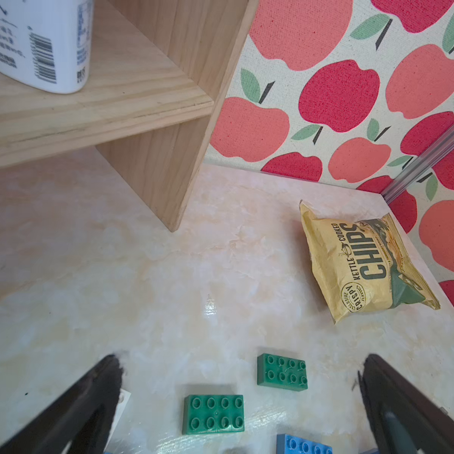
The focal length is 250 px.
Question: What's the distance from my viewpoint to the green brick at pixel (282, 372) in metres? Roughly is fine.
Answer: 0.32 m

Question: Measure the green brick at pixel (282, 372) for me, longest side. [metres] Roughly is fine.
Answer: 0.07 m

